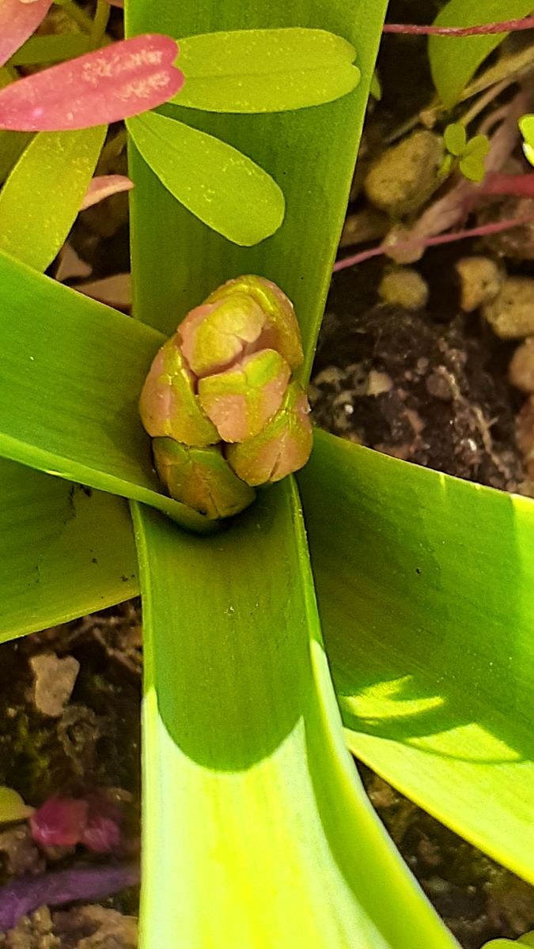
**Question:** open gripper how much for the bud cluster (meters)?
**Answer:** 0.020 meters

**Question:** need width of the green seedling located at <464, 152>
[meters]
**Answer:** 0.008 meters

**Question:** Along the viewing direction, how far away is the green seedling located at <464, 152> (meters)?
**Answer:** 0.215 meters

